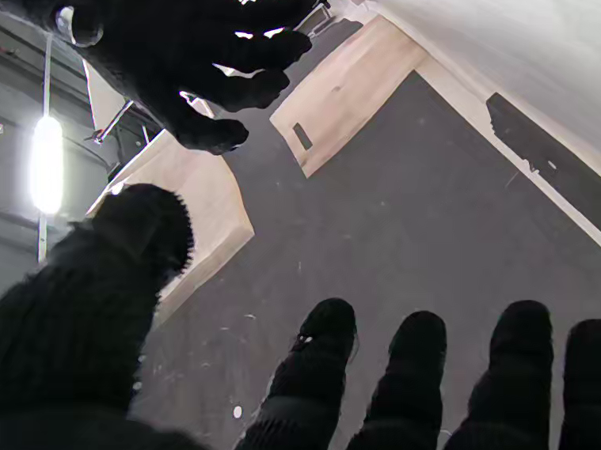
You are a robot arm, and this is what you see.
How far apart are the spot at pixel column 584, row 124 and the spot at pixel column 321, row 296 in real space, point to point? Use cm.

45.3 cm

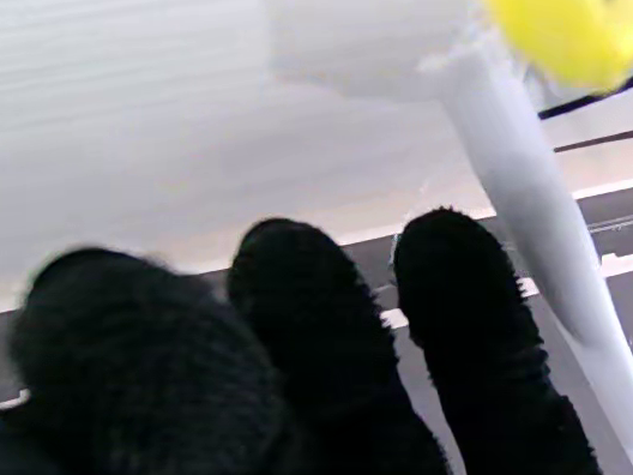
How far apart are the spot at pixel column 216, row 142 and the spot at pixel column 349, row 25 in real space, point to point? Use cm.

8.6 cm

